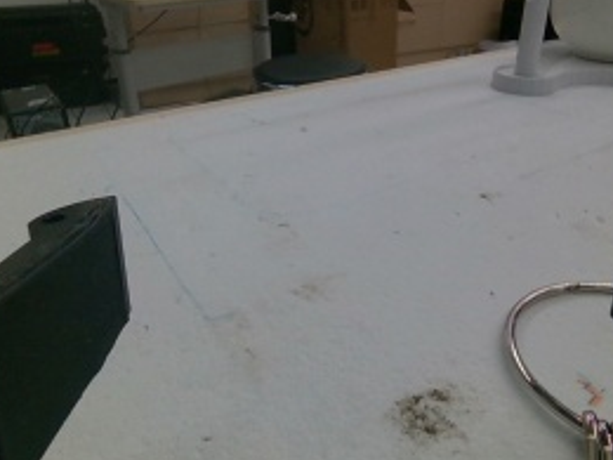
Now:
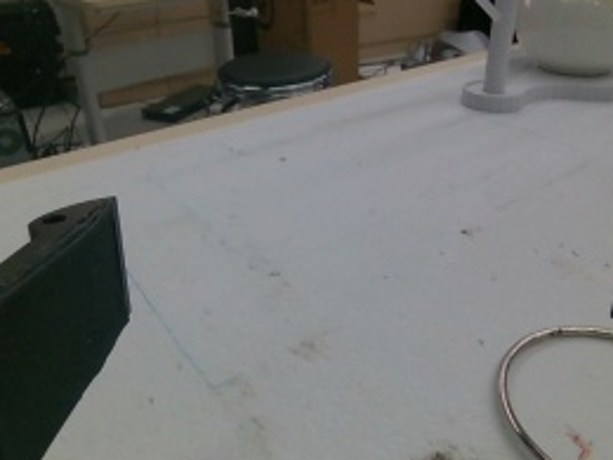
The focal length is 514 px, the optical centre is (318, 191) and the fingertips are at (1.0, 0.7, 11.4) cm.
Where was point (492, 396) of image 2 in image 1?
[498, 342]
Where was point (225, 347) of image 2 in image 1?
[225, 286]
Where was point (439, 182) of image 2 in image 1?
[462, 153]
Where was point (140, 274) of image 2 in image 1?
[150, 221]
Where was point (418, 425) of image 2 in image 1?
[417, 364]
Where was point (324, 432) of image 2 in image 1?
[317, 365]
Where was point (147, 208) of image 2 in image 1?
[164, 166]
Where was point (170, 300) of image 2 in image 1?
[177, 243]
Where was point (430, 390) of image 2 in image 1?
[433, 333]
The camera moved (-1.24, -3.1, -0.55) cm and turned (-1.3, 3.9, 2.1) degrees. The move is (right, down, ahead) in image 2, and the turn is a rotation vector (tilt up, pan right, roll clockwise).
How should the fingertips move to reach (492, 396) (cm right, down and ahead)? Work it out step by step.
Same point in image 1: (498, 342)
Lens distortion: small
With the camera's turn undone = (498, 342) rotated by (1.3, -3.9, -2.1) degrees = (464, 320)
Shift in y = 320 − 396 = -76 px
Pixels from centre = 320 − 191 = 129 px
Depth = (focal length × move down − pixels from centre × move ahead) ÷ shift = (514 × (-3.1) − 129 × (-0.55)) ÷ (-76) = (-1593.4 − (-70.95)) ÷ (-76) = -1522.45 ÷ (-76) = 20.0 cm
Right of the camera = (x − centre x) × depth ÷ focal length = (492 − 318) × 20.0 ÷ 514 = 6.8 cm
Down from the camera = (y − centre y) × depth ÷ focal length = (396 − 191) × 20.0 ÷ 514 = 8.0 cm
From the fingertips = (right, down, depth) − fingertips = (6.8, 8.0, 20.0) − (1.0, 0.7, 11.4) = (5.8, 7.3, 8.6) cm
Would closing now pinch that exact spot? no
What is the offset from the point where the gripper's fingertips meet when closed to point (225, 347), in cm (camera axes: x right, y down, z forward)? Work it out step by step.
Same point in image 1: (225, 286)
Lens distortion: small
With the camera's turn undone = (225, 286) rotated by (1.3, -3.9, -2.1) degrees = (192, 279)
Shift in y = 279 − 347 = -68 px
Pixels from centre = 279 − 191 = 88 px
Depth = (focal length × move down − pixels from centre × move ahead) ÷ shift = (514 × (-3.1) − 88 × (-0.55)) ÷ (-68) = (-1593.4 − (-48.4)) ÷ (-68) = -1545 ÷ (-68) = 22.7 cm
Right of the camera = (x − centre x) × depth ÷ focal length = (225 − 318) × 22.7 ÷ 514 = -4.1 cm
Down from the camera = (y − centre y) × depth ÷ focal length = (347 − 191) × 22.7 ÷ 514 = 6.9 cm
From the fingertips = (right, down, depth) − fingertips = (-4.1, 6.9, 22.7) − (1.0, 0.7, 11.4) = (-5.1, 6.2, 11.3) cm
Would closing now pinch that exact spot? no
